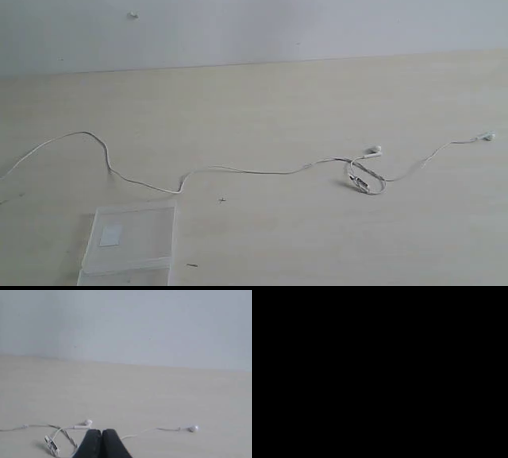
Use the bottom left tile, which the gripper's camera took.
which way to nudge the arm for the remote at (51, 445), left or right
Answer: Left!
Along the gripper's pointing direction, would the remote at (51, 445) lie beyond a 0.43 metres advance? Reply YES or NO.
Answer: NO
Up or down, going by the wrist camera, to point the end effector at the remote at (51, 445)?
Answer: Shift down.
